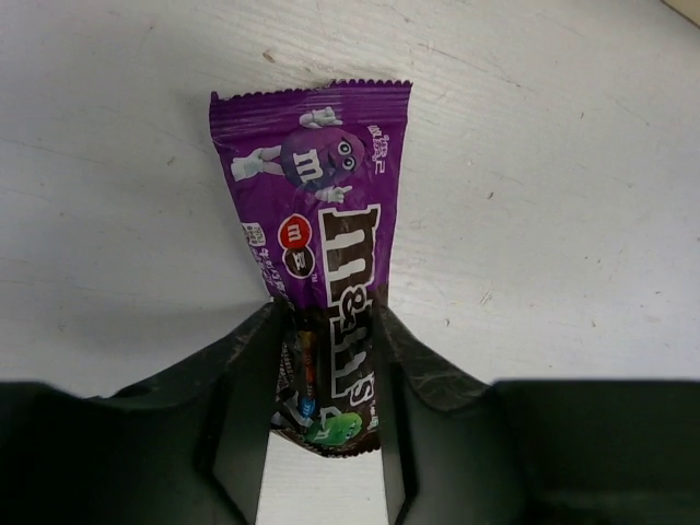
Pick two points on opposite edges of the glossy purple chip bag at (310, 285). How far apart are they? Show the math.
Real size: about 12.2 cm
Opposite edges: (310, 90), (310, 448)
Size in the image = 448 - 90 = 358 px
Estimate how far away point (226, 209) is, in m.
0.14
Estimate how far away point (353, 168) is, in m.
0.13
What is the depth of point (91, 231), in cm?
13.3
